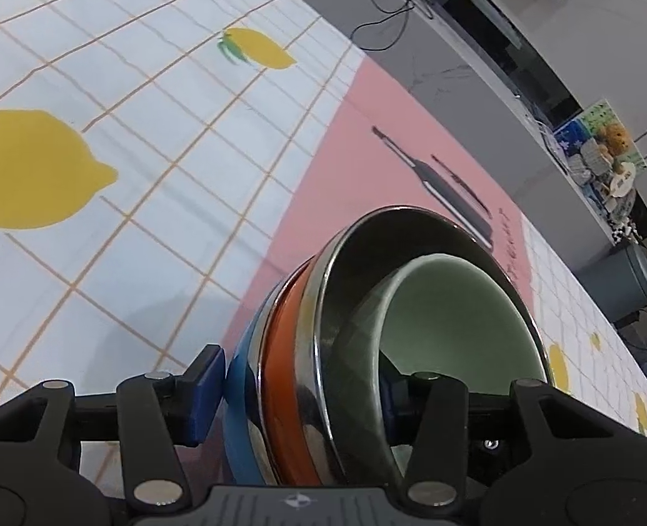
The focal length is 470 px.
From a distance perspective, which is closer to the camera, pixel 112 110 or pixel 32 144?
pixel 32 144

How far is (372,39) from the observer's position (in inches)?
52.99

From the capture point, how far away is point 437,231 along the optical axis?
0.175 metres

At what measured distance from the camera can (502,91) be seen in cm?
145.3

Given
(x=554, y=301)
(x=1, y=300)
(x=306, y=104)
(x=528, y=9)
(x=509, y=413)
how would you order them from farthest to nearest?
1. (x=528, y=9)
2. (x=554, y=301)
3. (x=306, y=104)
4. (x=1, y=300)
5. (x=509, y=413)

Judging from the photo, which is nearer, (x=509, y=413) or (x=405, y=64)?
(x=509, y=413)

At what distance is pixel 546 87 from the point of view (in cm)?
154.4

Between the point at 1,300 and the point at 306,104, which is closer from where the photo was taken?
the point at 1,300

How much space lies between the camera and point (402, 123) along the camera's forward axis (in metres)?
0.465

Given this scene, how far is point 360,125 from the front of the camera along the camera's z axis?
400mm

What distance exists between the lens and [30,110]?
0.195 metres

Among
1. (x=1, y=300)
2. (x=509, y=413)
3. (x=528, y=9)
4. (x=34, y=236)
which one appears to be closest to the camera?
(x=509, y=413)

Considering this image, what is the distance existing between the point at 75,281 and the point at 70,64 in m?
0.138

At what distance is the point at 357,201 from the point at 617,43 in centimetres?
163.0

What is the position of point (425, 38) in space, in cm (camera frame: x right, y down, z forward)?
(32.4, -69.1, 130.6)

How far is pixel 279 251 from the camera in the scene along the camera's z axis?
0.863ft

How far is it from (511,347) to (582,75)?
172.2 centimetres

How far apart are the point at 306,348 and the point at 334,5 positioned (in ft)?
4.717

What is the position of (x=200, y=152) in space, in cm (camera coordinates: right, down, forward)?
(-7.1, -6.4, 25.9)

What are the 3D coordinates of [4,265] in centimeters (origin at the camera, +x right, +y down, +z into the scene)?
(-12.9, 0.2, 15.7)

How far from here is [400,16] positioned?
50.06 inches

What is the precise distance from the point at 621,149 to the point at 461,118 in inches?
27.74

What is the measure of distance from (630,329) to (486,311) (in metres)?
2.599
